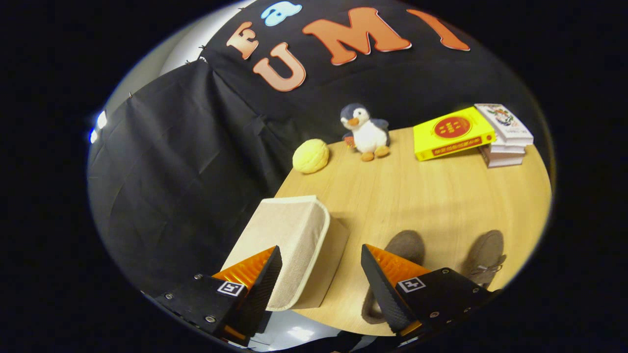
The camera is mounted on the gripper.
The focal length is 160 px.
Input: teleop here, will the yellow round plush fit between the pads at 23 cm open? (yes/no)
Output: yes
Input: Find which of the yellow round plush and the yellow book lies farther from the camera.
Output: the yellow round plush
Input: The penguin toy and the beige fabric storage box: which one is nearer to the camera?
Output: the beige fabric storage box
